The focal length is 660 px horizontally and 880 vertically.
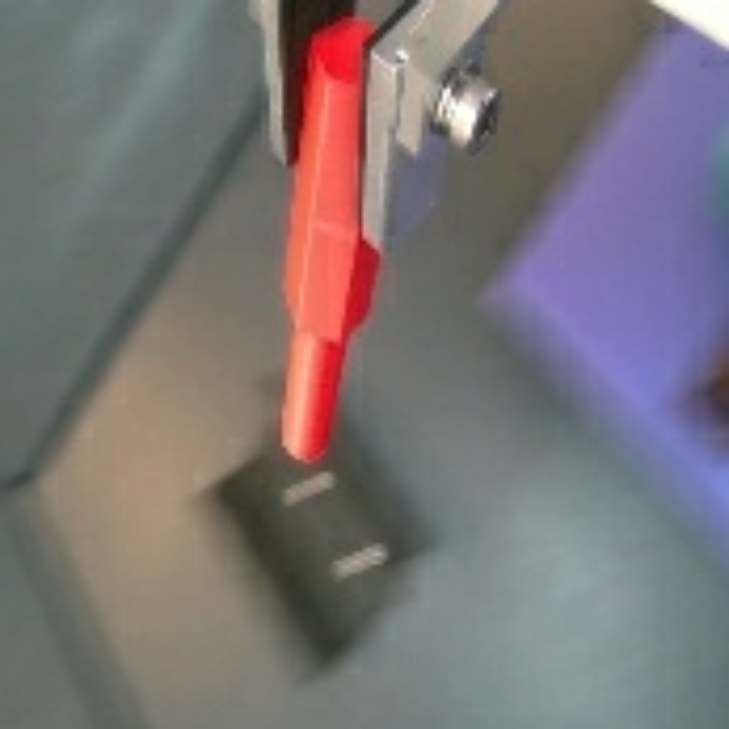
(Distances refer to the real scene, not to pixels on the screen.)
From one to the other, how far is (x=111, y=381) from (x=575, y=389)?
0.356 m

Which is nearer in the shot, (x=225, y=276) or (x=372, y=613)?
(x=372, y=613)

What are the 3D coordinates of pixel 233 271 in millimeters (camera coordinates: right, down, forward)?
(-101, -54, 498)

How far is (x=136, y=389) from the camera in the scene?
0.519 m

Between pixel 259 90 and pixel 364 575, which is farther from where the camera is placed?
pixel 259 90

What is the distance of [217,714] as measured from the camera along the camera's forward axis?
1.521 feet

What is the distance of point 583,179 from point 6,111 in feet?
1.318

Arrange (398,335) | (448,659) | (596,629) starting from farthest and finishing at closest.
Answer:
1. (398,335)
2. (448,659)
3. (596,629)

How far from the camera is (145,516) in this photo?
0.503m

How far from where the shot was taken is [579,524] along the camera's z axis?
0.397 m

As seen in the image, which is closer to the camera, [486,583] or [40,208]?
[486,583]

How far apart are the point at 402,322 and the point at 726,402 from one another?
0.195 metres

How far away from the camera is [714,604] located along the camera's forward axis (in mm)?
370

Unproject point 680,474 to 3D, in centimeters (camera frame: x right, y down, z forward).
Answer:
(15.3, 4.0, 33.4)

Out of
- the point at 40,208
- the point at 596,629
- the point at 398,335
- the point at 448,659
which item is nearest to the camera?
the point at 596,629

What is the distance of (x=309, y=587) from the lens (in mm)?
428

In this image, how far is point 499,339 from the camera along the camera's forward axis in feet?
1.391

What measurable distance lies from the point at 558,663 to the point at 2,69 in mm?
478

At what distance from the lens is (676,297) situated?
34.1 centimetres

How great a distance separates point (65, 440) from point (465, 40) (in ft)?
1.703

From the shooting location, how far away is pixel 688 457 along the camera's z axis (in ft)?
1.089

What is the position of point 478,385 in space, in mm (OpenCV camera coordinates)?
(71, 9, 426)

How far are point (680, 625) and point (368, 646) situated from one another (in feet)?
0.591
